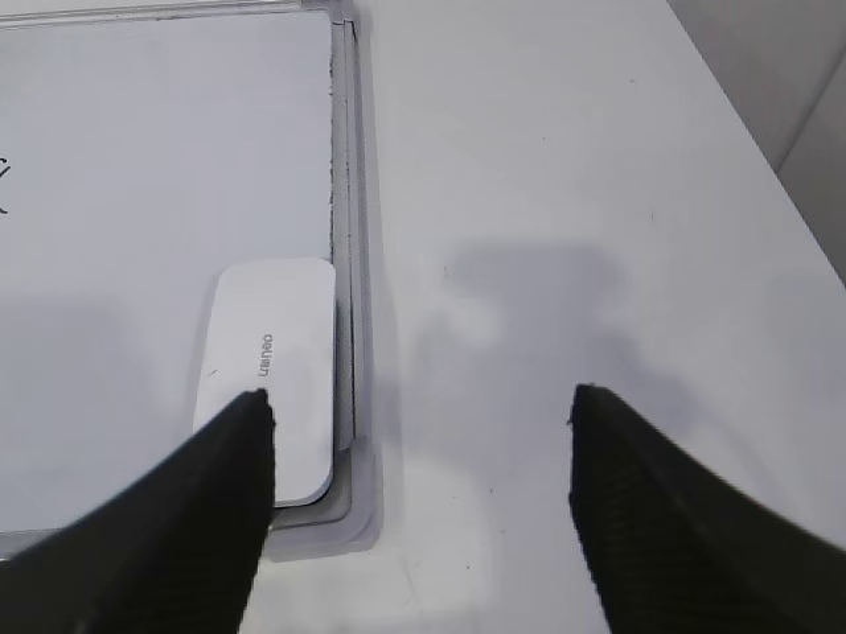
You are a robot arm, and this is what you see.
Relative to the gripper, how far over to the left or right is the eraser?
[A] 6.7 centimetres to the left [B] 6.7 centimetres to the right
[A] 6.7 centimetres to the left
After a 7.3 centimetres push forward along its pointing axis, is the end effector still shy of the eraser?
[A] Yes [B] No
[A] Yes
